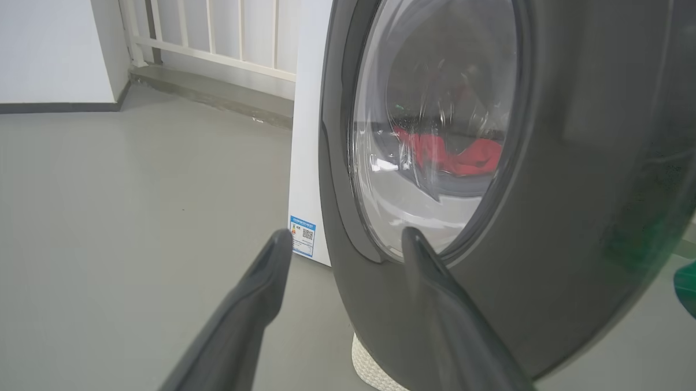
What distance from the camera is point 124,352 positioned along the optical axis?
44.8cm

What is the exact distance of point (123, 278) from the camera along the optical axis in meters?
0.555

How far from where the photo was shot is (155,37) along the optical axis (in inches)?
53.12

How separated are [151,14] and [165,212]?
1.122 metres

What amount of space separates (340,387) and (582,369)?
627mm

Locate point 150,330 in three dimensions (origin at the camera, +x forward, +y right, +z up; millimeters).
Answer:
(489, -359, -246)

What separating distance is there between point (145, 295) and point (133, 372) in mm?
150

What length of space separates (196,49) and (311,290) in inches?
50.74

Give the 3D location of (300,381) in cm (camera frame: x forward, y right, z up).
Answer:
(49.0, -8.6, -33.8)

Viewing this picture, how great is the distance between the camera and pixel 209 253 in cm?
66.6

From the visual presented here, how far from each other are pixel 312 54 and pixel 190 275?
51.3 centimetres

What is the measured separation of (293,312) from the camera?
1.978 feet

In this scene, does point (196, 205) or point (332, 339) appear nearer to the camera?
point (332, 339)

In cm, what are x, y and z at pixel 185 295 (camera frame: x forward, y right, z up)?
(56.2, -33.1, -20.6)

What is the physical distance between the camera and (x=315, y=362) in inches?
20.74

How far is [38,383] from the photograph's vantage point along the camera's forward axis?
37.6cm

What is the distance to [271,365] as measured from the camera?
0.501m

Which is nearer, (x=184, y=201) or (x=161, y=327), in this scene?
(x=161, y=327)

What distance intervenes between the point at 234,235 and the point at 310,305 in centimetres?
27.7

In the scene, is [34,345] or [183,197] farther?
[183,197]

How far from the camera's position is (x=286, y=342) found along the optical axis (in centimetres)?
54.4
